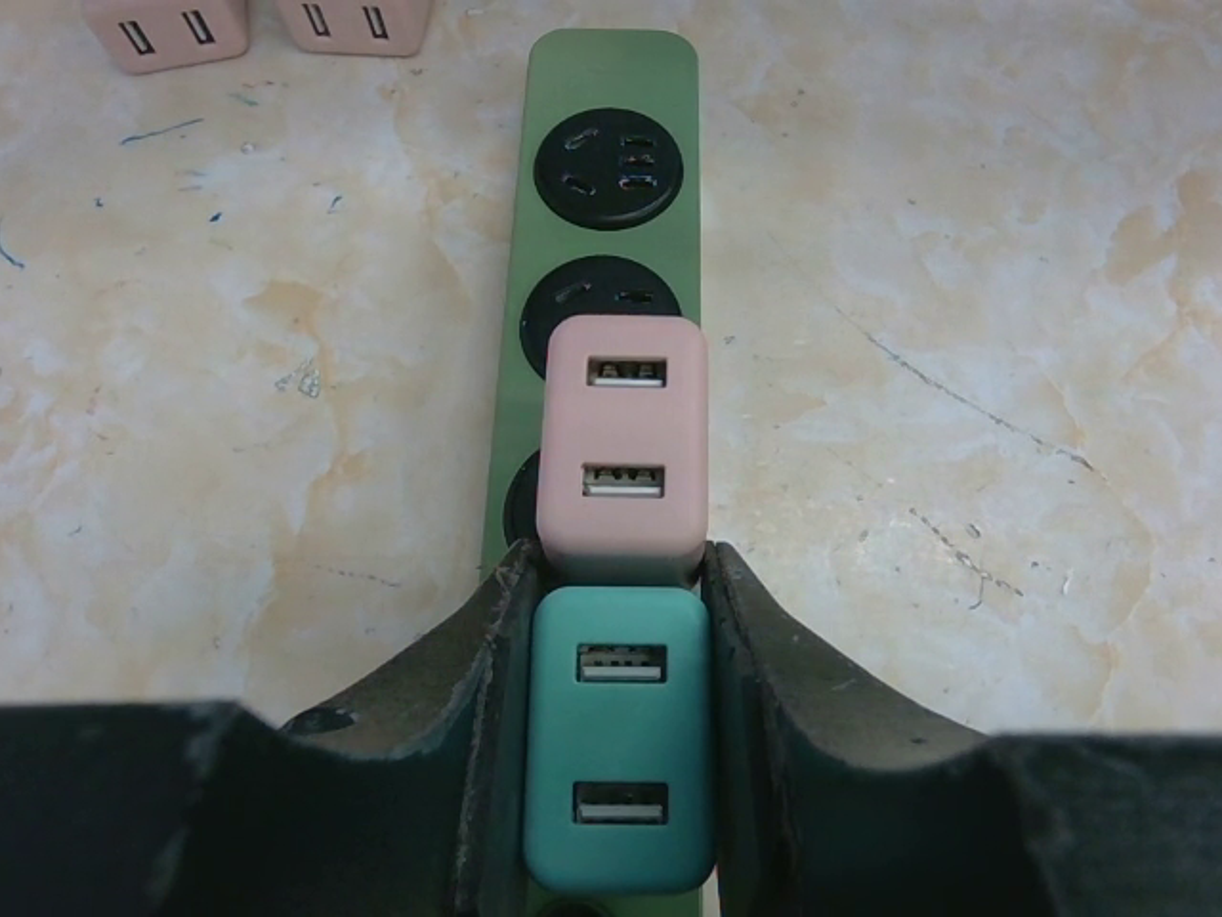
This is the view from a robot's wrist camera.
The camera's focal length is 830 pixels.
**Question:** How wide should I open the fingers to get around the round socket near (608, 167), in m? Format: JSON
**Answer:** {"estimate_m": 0.036}

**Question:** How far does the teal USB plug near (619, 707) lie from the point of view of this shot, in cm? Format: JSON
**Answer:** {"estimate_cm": 11.0}

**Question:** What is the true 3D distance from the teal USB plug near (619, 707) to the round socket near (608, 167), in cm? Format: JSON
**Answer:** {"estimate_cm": 14.1}

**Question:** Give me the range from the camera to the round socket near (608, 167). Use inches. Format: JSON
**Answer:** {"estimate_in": 8.0}

